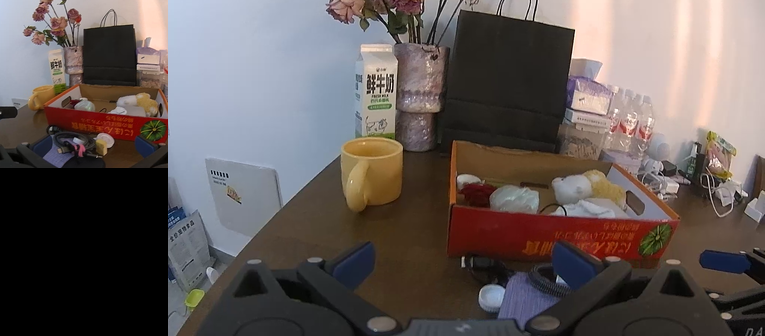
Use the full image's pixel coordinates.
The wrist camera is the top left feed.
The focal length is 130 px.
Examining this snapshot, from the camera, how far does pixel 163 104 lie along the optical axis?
0.997 feet

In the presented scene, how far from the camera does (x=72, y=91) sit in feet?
1.601

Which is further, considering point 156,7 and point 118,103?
point 156,7

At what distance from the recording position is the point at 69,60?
2.162 feet

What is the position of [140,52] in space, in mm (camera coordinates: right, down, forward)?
(230, -137, 481)

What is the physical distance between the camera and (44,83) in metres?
0.960

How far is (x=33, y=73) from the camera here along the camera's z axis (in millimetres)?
996

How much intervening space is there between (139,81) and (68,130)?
39.8cm

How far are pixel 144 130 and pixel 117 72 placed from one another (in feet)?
1.202

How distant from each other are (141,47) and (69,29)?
15.38 inches

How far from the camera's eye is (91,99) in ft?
1.739

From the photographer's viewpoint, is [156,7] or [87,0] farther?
[87,0]

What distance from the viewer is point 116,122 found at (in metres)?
0.262

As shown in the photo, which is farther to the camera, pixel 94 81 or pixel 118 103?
pixel 94 81

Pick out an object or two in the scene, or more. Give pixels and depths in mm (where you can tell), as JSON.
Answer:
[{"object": "tissue box", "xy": [148, 56], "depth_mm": 472}, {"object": "white sock", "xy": [118, 110]}, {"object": "plush toy", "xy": [141, 102], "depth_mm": 362}, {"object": "red cardboard box", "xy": [110, 124], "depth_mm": 269}, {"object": "crumpled clear bag", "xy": [84, 106]}, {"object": "coiled dark cable", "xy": [73, 141]}]

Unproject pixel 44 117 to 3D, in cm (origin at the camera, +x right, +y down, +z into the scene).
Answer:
(-14.2, 11.5, 42.9)

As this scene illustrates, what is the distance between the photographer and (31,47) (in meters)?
0.939

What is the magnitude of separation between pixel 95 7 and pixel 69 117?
640 mm
